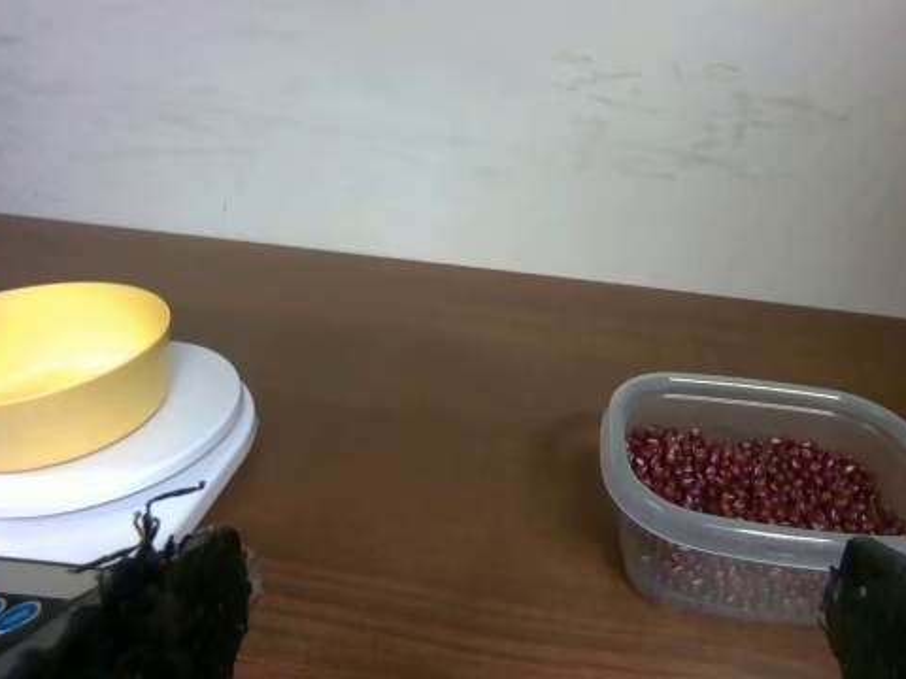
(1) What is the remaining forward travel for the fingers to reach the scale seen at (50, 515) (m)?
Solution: 0.141 metres
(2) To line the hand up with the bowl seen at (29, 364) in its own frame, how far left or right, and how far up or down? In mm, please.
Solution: 288 millimetres to the left / 82 millimetres down
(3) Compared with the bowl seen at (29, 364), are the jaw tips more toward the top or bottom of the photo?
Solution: bottom
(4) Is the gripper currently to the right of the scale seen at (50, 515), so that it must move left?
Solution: yes
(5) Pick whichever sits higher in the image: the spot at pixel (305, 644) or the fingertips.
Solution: the fingertips
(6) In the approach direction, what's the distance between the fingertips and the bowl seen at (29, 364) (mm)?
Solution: 226 millimetres
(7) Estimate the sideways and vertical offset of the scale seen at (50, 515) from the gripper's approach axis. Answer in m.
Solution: 0.224 metres to the left / 0.115 metres down
